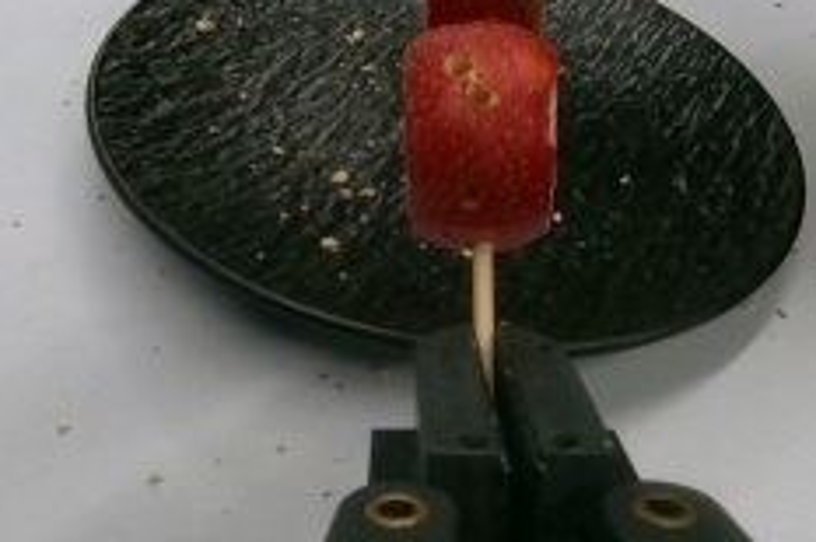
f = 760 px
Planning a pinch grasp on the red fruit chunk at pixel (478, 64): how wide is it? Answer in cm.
2
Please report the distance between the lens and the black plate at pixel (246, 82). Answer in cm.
23
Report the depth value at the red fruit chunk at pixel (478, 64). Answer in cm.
9
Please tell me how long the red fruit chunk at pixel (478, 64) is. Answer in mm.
26
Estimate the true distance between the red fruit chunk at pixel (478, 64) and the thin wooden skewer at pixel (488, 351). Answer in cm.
4
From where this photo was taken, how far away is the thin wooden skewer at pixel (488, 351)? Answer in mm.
103
